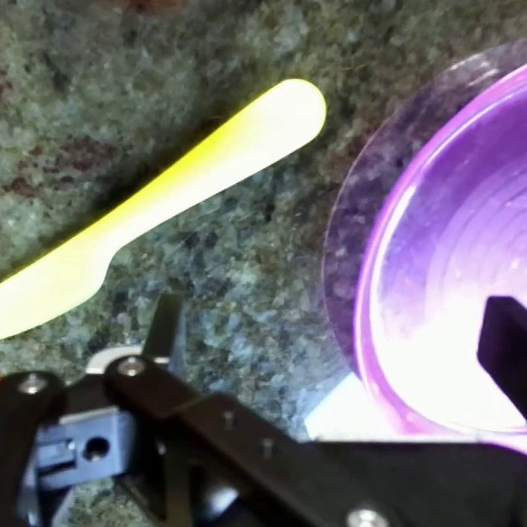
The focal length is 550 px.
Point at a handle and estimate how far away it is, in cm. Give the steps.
Pixel: (278, 122)
Opposite edges: (102, 240), (321, 93)
Size in pixels = √((321 - 102)² + (240 - 93)²) = 264 px
Actual size ≈ 9.2 cm
Distance from the camera = focal length × actual size / size in pixels = 550 × 9.2 / 264 = 19.2 cm
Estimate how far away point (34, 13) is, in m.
0.175
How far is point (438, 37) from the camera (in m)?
0.191
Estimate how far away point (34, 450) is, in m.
0.090
